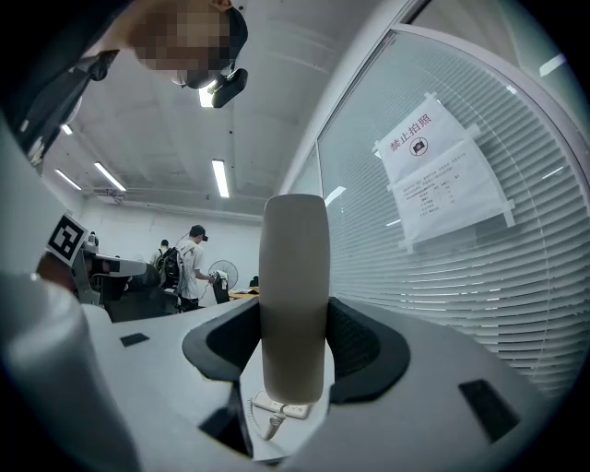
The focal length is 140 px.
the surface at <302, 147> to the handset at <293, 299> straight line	186 cm
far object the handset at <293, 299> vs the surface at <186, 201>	the surface at <186, 201>
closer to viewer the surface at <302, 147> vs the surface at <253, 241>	the surface at <302, 147>
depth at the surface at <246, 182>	376 cm
